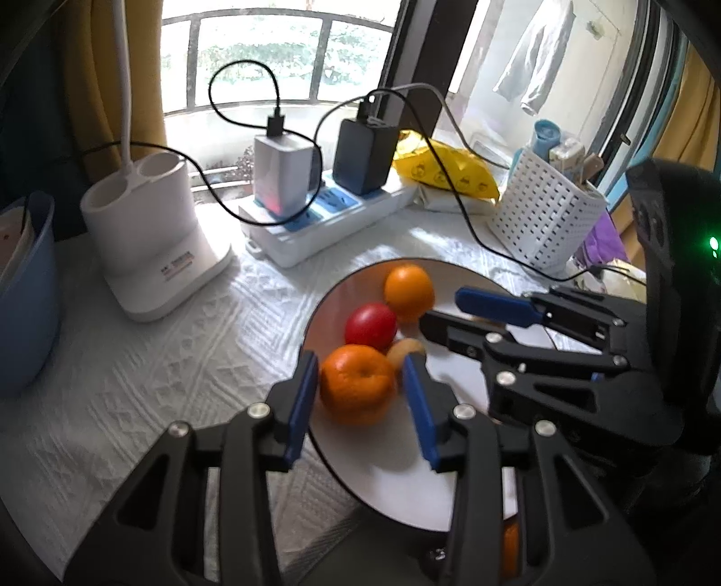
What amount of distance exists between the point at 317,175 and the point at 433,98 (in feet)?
0.670

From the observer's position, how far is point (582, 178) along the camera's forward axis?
0.203 meters

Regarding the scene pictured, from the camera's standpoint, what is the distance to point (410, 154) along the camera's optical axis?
10.60 inches

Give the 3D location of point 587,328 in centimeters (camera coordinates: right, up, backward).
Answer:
(13.0, -2.2, -11.5)

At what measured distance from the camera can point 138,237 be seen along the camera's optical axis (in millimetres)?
144

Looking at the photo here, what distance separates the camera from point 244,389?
0.456 ft

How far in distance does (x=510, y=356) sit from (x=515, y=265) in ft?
0.693

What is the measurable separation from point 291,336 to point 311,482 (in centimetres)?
8.9

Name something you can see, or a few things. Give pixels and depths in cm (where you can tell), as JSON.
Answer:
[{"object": "small brownish fruit", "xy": [407, 352]}, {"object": "plate", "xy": [383, 469], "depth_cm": 11.6}, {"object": "red tomato", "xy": [371, 326], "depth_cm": 14.6}, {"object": "stemmed orange", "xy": [357, 383], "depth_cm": 11.7}]

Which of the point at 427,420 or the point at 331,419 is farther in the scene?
the point at 331,419

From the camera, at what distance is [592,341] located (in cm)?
11.1

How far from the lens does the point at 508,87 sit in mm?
1074

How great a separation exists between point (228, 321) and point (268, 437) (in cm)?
11.1

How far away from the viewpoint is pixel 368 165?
0.718ft

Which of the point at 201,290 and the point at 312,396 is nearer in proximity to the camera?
the point at 312,396

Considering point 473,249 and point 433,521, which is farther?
point 473,249

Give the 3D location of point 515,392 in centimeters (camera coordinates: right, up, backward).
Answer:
(5.3, -3.5, -7.8)

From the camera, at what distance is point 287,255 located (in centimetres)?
19.6
